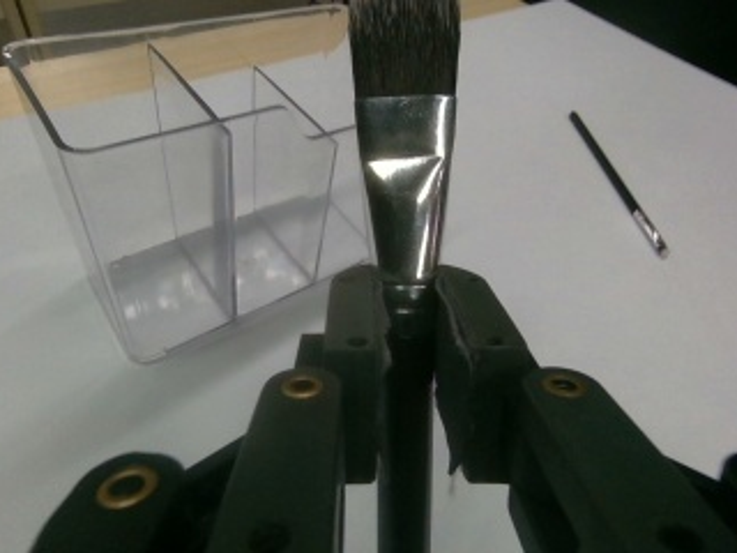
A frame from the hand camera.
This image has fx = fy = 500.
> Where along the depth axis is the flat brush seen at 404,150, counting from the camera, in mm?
80 mm
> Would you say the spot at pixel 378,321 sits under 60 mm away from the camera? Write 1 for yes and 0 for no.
0
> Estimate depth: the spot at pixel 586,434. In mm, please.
61 mm
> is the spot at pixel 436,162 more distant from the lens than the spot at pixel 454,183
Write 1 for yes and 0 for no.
0
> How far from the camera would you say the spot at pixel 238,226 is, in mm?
173 mm
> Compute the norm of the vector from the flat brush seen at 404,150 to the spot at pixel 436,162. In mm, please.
6 mm
